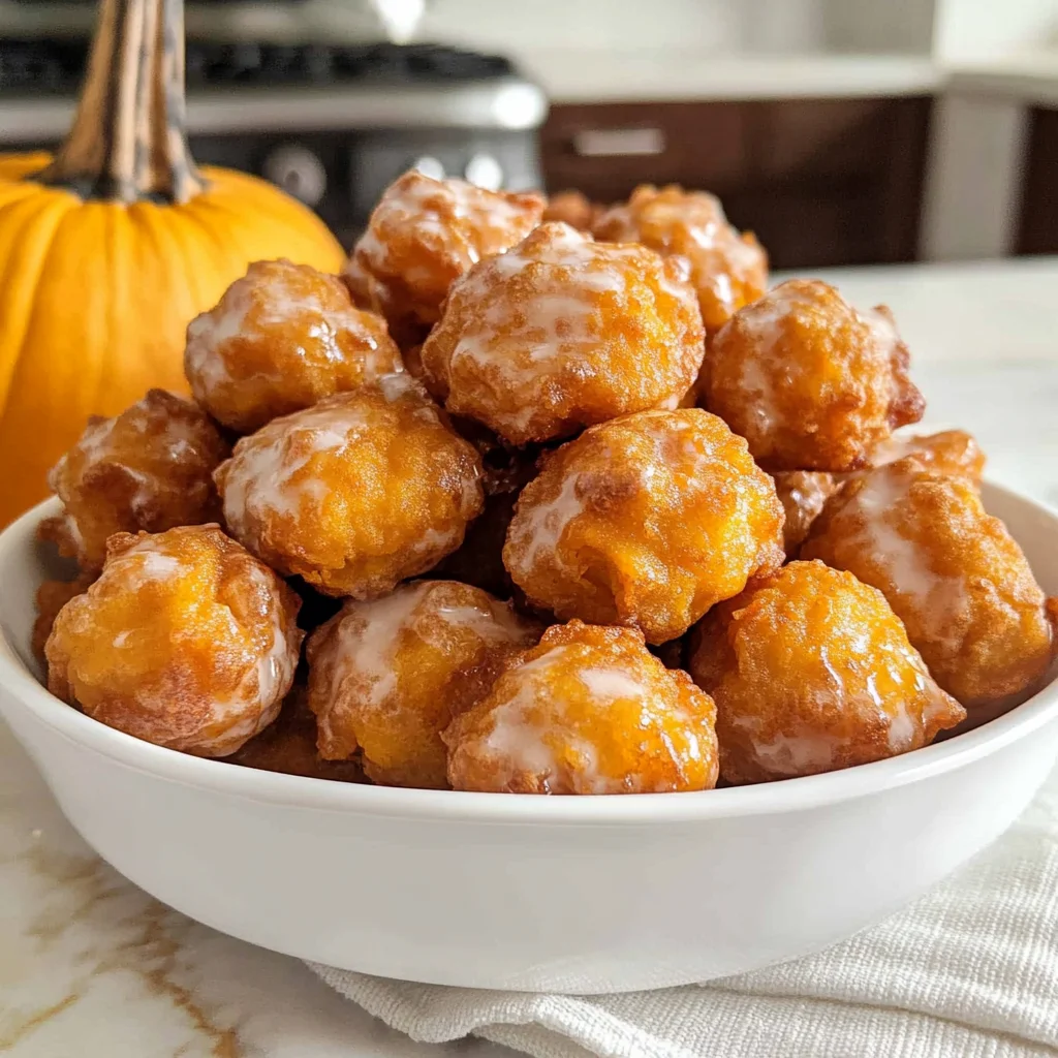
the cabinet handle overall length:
0.4 feet
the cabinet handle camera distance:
8.3 feet
